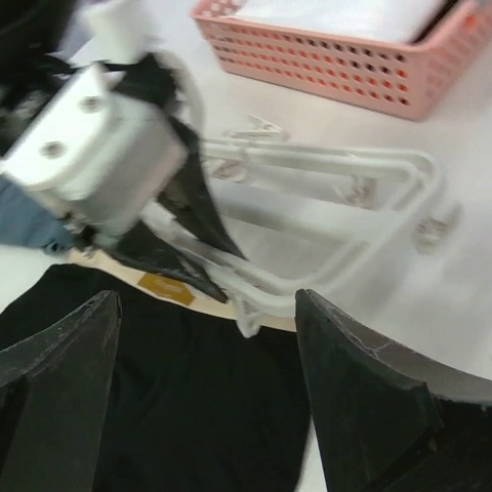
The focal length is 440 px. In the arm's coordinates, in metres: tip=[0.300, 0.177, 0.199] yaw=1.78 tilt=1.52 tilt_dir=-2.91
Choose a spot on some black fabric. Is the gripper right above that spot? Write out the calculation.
Black fabric: at (207, 412)
Spot straight below the gripper: (310, 431)
Gap right in the image ≈ -0.074 m
Gap up in the image ≈ 0.019 m
Image right, in the arm's axes = (cos(yaw), sin(yaw)) = (cos(1.78), sin(1.78)) = (-0.208, 0.978)
Image up, in the arm's axes = (-sin(yaw), cos(yaw)) = (-0.978, -0.208)
Move = gap right · image right + gap up · image up = -0.074 · (-0.208, 0.978) + 0.019 · (-0.978, -0.208) = (-0.003, -0.076) m
Target = tip + move = (0.300, 0.177) + (-0.003, -0.076) = (0.297, 0.101) m
Distance to move = √((-0.003)² + (-0.076)²) = 0.076 m
Lined up (within 0.02 m)? 0.076 ≥ 0.02, so no
